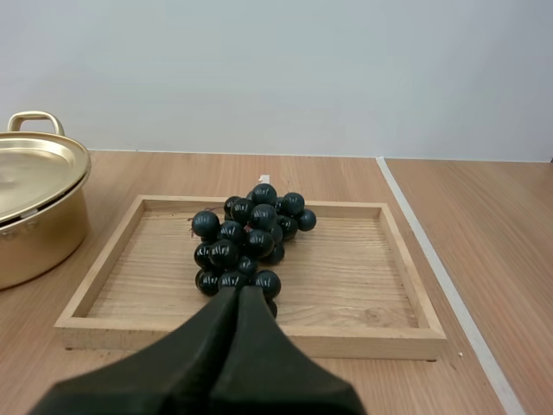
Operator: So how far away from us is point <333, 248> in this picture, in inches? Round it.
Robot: around 12 inches
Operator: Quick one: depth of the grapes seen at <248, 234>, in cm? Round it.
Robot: around 25 centimeters
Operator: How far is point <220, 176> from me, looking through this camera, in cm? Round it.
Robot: around 43 centimeters
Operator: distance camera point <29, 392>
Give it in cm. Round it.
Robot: around 21 centimeters
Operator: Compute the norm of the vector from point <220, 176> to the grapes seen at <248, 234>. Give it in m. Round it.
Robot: around 0.20 meters
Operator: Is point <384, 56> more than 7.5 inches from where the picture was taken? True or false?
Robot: true
